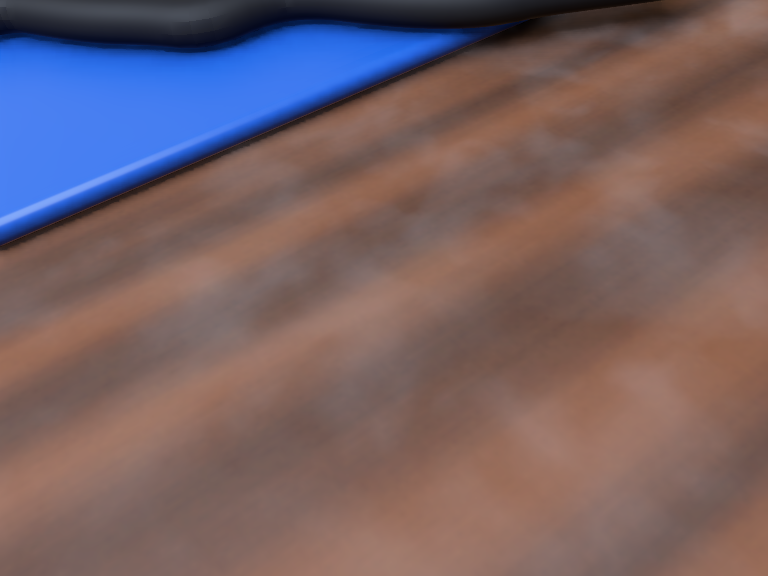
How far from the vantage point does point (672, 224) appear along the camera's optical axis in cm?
21.6

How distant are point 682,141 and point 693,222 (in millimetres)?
42

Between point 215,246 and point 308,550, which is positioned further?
point 215,246

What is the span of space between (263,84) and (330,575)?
0.587 ft

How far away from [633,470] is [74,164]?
19.0cm

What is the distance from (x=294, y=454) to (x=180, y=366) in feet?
0.137

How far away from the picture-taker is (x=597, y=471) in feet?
0.530

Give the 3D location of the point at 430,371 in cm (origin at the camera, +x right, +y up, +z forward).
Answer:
(1.2, -2.1, 18.3)

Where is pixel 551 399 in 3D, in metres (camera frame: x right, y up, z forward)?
(0.041, -0.027, 0.175)

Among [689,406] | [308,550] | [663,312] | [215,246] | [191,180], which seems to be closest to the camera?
[308,550]

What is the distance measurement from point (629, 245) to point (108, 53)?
21.0 centimetres

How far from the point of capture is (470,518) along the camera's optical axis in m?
0.155

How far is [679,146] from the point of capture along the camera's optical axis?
243 mm

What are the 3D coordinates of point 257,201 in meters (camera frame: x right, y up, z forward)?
(-0.041, 0.028, 0.232)

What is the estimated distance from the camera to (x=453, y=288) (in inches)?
7.96

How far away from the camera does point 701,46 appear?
0.288m

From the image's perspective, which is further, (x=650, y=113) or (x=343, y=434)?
(x=650, y=113)

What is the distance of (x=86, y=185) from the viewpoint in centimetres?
22.7

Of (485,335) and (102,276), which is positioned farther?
(102,276)

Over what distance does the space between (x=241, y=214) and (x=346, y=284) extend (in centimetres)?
4.7

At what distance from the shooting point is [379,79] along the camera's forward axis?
0.273 metres

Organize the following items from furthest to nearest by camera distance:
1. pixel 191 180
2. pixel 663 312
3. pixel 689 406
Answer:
pixel 191 180 → pixel 663 312 → pixel 689 406

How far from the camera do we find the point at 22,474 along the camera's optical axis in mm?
167
